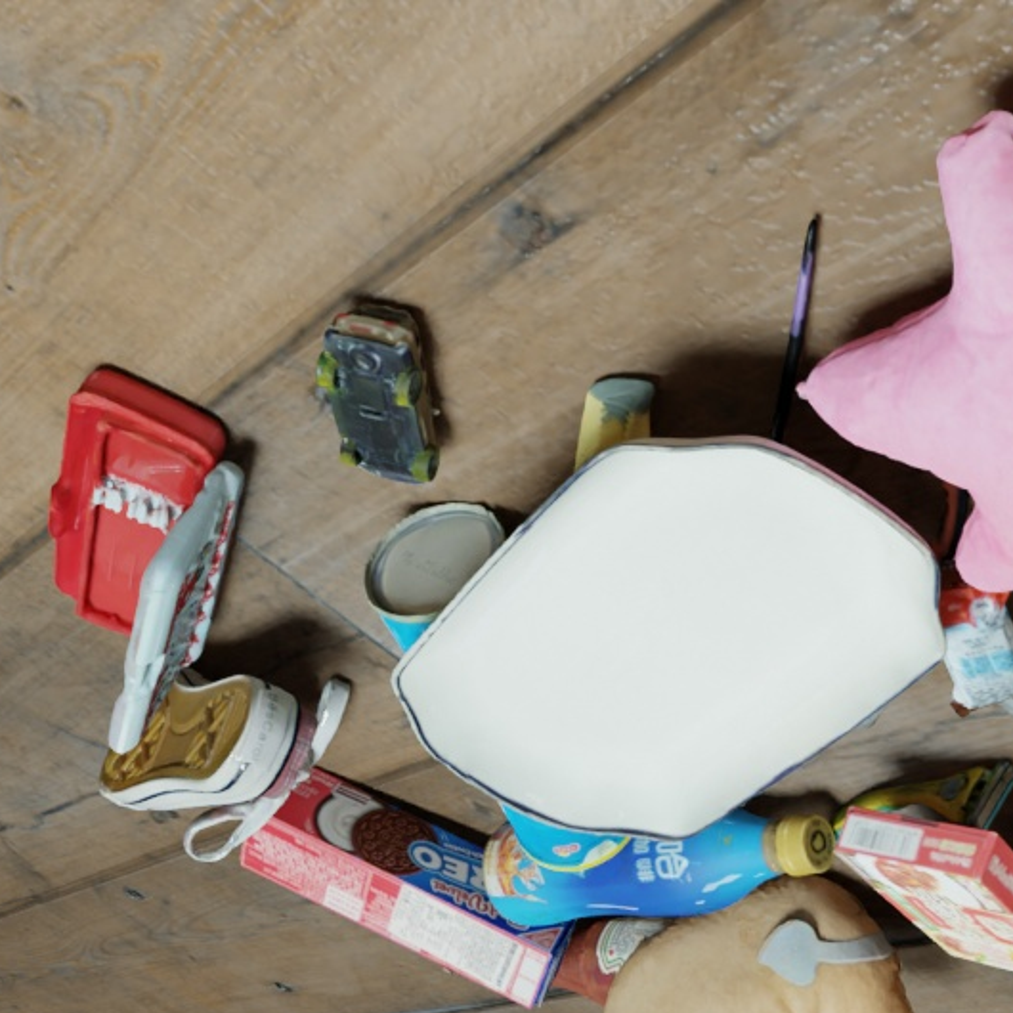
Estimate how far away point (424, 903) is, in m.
1.040
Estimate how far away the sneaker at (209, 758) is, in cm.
98.2
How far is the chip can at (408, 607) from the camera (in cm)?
85.8
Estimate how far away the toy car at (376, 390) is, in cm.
73.0
